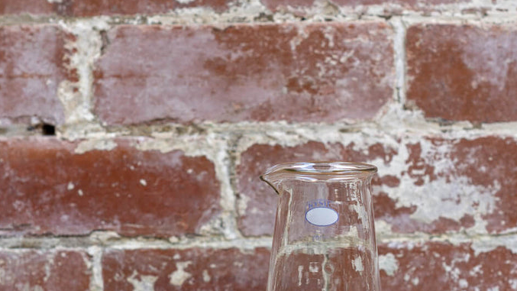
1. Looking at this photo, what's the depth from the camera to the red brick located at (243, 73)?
Looks like 90.2 centimeters.
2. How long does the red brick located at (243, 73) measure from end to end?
I make the red brick located at (243, 73) about 23.0 centimeters.
